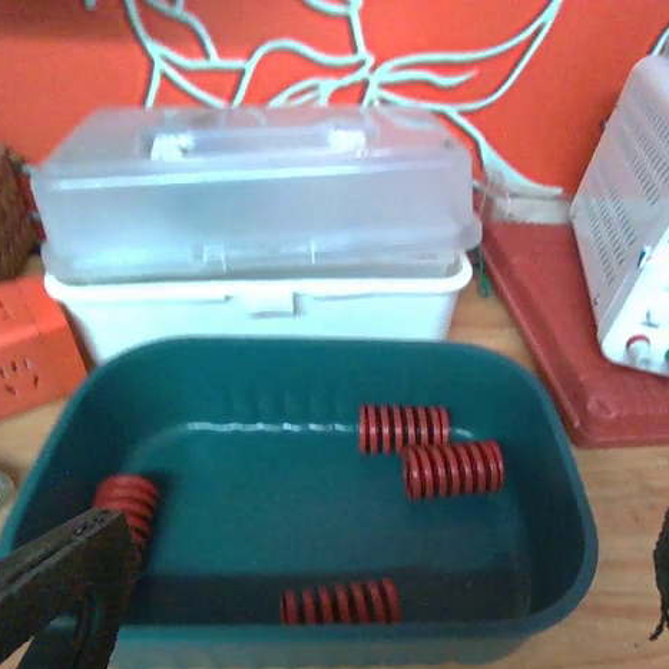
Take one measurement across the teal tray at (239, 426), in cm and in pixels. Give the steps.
Actual span: about 24.4 cm
Edges: (14, 507), (585, 496)
Apparent span = sqrt((585 - 14)^2 + (507 - 496)^2) = 571 px
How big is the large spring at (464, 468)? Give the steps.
Actual span: about 5.5 cm
Edges: (403, 473), (503, 466)
Apparent span = sqrt((503 - 403)^2 + (473 - 466)^2) = 100 px
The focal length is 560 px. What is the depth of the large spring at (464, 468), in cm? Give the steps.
Distance = focal length * actual span / apparent span = 560 * 5.5 / 100 = 30.8 cm
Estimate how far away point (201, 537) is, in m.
0.288
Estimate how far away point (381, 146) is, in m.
0.332
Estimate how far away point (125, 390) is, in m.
0.302
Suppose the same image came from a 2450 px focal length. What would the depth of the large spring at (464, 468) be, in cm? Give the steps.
Distance = focal length * actual span / apparent span = 2450 * 5.5 / 100 = 134.8 cm
